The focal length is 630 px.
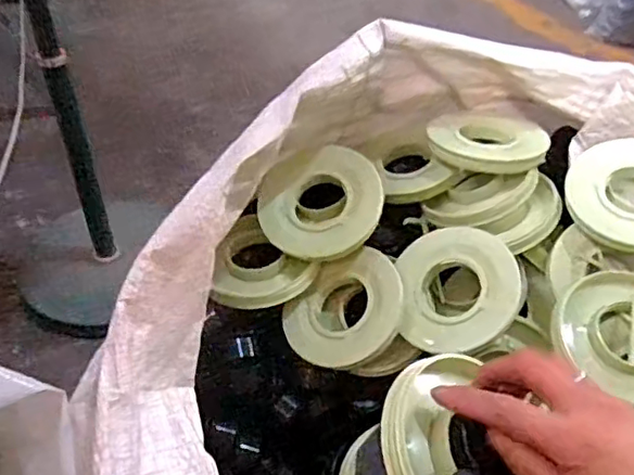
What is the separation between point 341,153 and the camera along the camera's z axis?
0.67 m

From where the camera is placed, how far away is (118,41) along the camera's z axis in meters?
2.08

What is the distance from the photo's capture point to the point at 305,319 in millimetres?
654

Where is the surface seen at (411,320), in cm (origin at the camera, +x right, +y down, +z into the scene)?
(9.4, 8.3, 62.8)

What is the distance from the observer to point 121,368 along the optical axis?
0.48 meters

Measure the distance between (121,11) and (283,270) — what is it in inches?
67.15

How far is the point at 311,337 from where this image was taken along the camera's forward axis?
65.2 cm

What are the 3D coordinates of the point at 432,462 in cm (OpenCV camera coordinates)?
(7.1, 13.9, 38.9)

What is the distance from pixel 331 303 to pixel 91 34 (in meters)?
1.68

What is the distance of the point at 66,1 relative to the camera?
193.6 cm

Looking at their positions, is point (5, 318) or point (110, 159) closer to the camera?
point (5, 318)

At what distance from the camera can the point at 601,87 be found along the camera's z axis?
2.247 feet

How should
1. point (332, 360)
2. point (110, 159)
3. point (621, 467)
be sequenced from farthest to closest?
point (110, 159)
point (332, 360)
point (621, 467)

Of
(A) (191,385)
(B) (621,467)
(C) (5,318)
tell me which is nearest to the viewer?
(B) (621,467)

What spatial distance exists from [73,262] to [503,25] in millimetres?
1792

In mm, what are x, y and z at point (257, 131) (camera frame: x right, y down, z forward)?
(-51, -92, 548)

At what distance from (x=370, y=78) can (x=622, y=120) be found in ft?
0.91

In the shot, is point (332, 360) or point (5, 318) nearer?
point (332, 360)

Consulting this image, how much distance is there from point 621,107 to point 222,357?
497 mm

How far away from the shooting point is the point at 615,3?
2135mm

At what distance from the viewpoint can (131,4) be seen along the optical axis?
6.810 feet

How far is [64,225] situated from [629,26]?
6.199 ft
